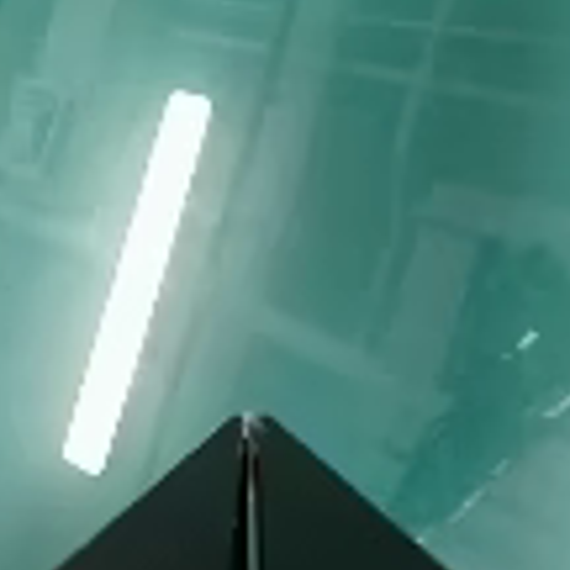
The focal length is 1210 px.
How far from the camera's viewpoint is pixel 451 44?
0.520 m

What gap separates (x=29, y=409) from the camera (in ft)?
2.229

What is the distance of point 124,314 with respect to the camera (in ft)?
2.088

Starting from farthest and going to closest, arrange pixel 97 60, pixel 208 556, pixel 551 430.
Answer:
1. pixel 97 60
2. pixel 551 430
3. pixel 208 556

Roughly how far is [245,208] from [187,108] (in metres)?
0.074

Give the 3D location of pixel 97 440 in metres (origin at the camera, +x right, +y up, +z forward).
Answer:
(-0.099, -0.083, 0.636)

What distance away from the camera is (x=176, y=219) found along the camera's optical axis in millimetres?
618

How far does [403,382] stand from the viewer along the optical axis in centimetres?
51.2

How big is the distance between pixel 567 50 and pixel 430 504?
0.188m

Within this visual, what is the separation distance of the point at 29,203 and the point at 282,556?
1.986 feet

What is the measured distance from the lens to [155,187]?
24.89 inches

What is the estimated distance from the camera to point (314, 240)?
555mm

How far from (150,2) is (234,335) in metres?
0.200

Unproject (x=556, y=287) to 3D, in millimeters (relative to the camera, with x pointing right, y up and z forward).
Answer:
(103, -1, 472)

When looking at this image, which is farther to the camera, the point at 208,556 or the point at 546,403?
the point at 546,403

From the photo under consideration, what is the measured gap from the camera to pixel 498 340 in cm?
48.5

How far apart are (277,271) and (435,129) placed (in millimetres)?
102

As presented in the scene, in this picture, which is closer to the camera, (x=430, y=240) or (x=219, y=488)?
(x=219, y=488)

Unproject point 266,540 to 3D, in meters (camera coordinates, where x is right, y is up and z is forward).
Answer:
(-0.002, -0.028, 0.133)

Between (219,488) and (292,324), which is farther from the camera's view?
(292,324)

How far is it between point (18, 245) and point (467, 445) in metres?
0.329

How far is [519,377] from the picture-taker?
477 millimetres

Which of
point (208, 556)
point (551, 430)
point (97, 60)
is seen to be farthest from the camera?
point (97, 60)
